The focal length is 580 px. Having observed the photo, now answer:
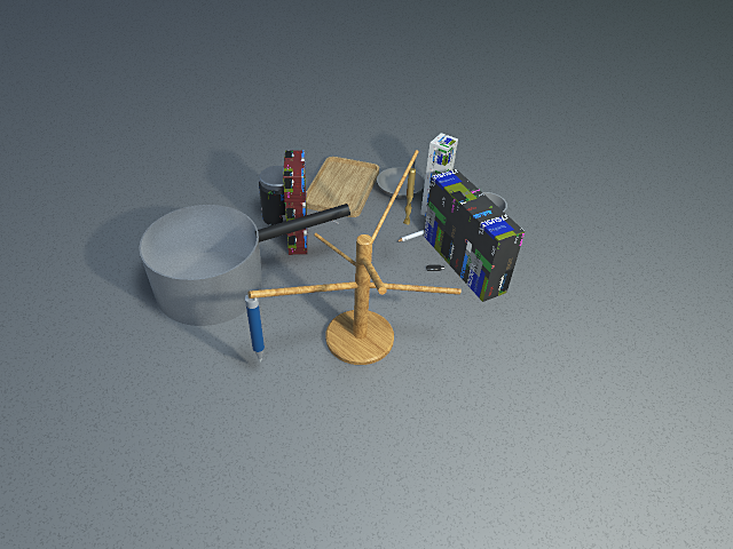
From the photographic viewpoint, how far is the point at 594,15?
2189 mm

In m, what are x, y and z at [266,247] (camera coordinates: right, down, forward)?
(-0.201, -0.054, 1.158)

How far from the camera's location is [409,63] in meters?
1.814

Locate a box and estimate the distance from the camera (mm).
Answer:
[472,235], 1034 mm

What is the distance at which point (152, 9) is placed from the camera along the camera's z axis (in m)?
2.055

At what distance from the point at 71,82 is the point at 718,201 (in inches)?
67.66

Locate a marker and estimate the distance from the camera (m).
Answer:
(254, 326), 0.846 m

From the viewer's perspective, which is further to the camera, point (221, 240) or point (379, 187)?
point (379, 187)

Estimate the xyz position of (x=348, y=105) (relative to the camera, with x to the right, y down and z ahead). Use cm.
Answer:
(-4.9, -46.9, 159.9)

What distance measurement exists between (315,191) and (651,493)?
864mm

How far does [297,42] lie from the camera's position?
1895 millimetres

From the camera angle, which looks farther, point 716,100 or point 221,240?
point 716,100

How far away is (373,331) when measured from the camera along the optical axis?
0.992m

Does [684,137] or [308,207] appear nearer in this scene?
[308,207]

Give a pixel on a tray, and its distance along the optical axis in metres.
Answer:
(341, 184), 1.320 metres

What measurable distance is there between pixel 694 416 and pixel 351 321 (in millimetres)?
571

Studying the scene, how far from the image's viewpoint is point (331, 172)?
1.355 m

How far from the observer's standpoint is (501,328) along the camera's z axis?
3.366 ft

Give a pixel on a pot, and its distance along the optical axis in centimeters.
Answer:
[211,253], 113.4 centimeters

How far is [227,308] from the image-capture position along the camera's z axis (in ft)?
3.255

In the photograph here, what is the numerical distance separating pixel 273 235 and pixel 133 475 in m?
0.440
